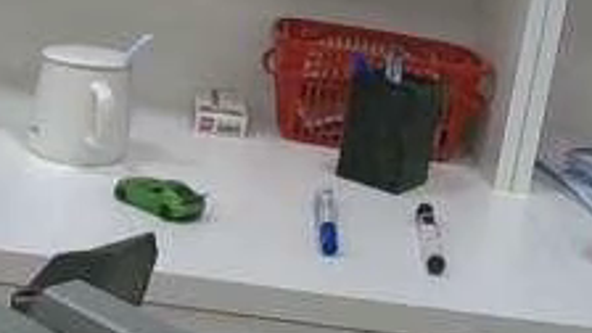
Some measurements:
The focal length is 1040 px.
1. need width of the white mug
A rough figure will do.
0.08 m
